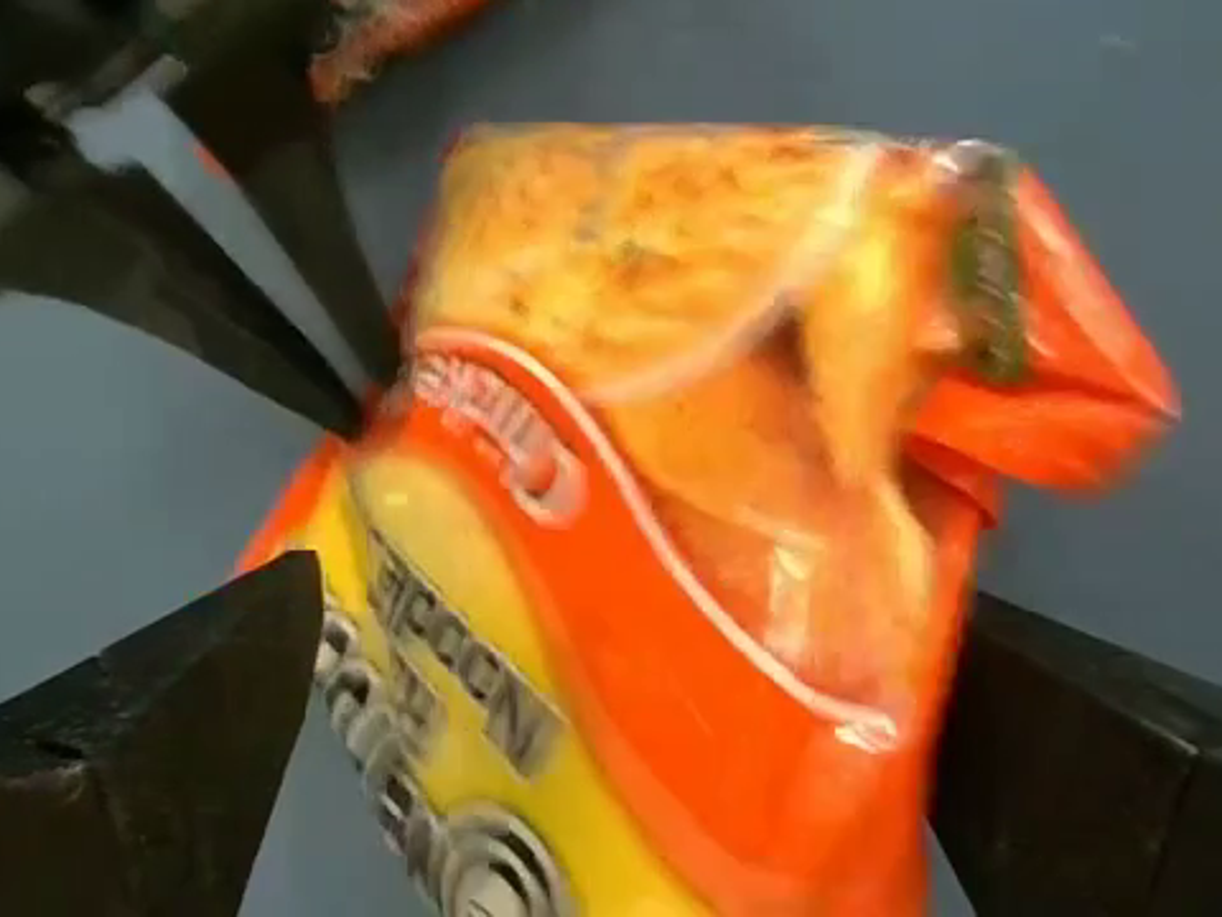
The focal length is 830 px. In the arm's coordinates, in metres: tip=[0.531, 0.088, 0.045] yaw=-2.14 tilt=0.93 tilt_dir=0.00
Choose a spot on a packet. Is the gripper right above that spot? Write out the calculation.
Packet: at (709, 510)
Going straight down, the gripper lands at: (606, 596)
Gap right in the image: about 0.023 m
Gap up in the image: about 0.004 m
Image right, in the arm's axes = (cos(yaw), sin(yaw)) = (cos(-2.14), sin(-2.14)) = (-0.539, -0.842)
Image up, in the arm's axes = (-sin(yaw), cos(yaw)) = (0.842, -0.539)
Move = gap right * image right + gap up * image up = 0.023 * (-0.539, -0.842) + 0.004 * (0.842, -0.539) = (-0.009, -0.022) m
Goal = tip + move = (0.531, 0.088) + (-0.009, -0.022) = (0.522, 0.066) m
Distance to move = sqrt((-0.009)^2 + (-0.022)^2) = 0.024 m
Lined up (within 0.02 m)? 0.024 >= 0.02, so no
